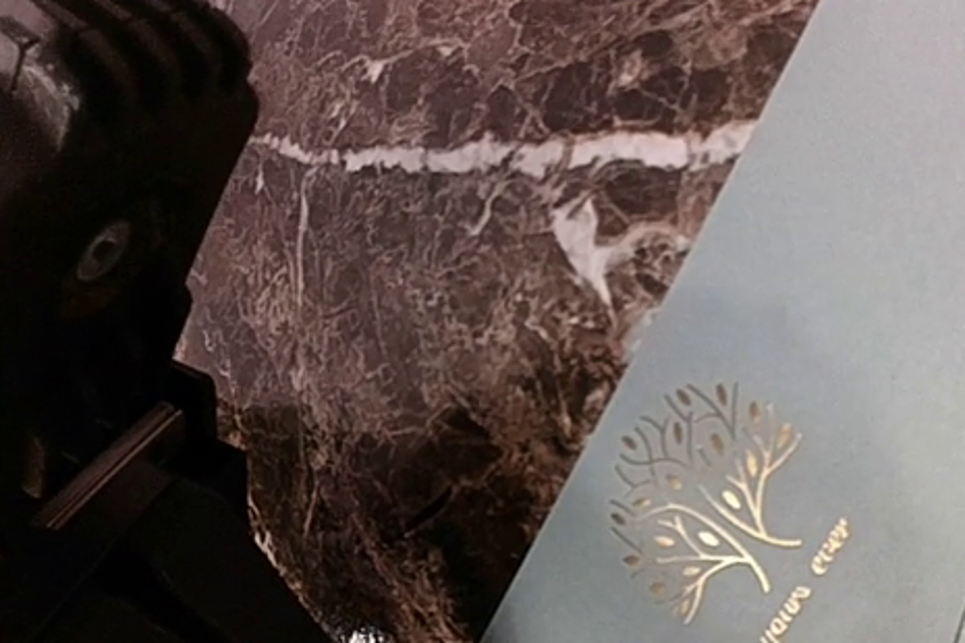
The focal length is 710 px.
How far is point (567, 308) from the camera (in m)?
0.11
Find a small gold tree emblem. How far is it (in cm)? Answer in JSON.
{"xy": [698, 463], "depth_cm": 9.2}
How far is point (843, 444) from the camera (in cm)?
7.9
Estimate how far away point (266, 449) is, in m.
0.19
